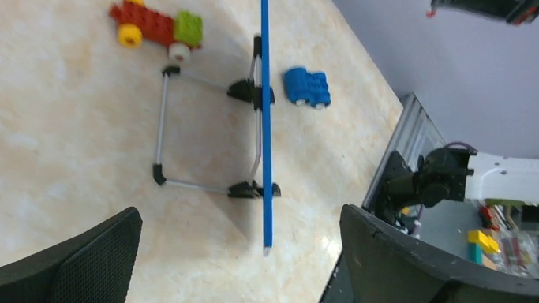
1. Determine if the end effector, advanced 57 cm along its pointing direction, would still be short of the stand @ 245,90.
No
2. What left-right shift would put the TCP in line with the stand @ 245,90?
0.7 cm right
